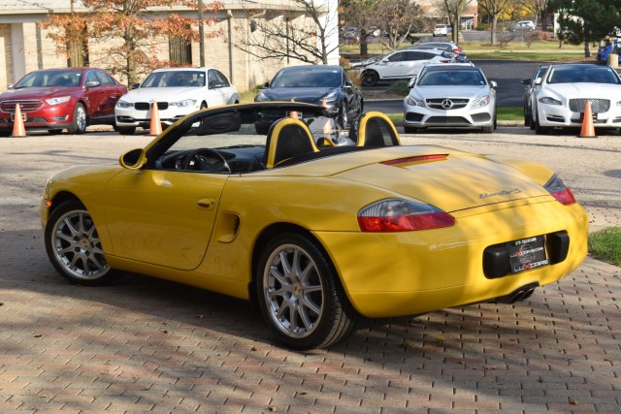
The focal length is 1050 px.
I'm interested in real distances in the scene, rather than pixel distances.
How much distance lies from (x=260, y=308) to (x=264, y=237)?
487 millimetres

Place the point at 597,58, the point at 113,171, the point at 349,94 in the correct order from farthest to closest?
1. the point at 597,58
2. the point at 349,94
3. the point at 113,171

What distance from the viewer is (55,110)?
79.3ft

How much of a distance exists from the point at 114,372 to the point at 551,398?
2361 mm

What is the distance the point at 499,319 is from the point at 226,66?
35.8 metres

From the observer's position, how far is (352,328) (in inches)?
239

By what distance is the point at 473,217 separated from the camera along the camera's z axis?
597 centimetres

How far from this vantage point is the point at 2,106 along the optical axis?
24375 mm

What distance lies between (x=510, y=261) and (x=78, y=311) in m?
3.04

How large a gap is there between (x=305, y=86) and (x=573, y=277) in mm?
15565

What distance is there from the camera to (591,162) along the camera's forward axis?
1622 cm

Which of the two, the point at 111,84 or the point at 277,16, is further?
the point at 277,16

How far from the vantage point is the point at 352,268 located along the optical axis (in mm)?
5824

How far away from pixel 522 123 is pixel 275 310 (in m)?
20.1

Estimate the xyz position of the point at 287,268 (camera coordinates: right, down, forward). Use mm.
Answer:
(-135, 362, 6223)

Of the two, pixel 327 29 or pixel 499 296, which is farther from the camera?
pixel 327 29

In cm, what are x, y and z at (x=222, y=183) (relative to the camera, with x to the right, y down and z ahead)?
(-56, -15, 671)

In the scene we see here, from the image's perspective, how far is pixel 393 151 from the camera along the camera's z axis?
6.95m

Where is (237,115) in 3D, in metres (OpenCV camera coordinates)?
(-0.51, -0.64, 7.34)

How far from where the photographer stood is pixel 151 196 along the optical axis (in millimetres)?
7188

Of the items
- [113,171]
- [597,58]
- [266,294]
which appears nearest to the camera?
[266,294]

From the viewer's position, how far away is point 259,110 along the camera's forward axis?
7387 mm

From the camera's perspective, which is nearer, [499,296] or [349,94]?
[499,296]
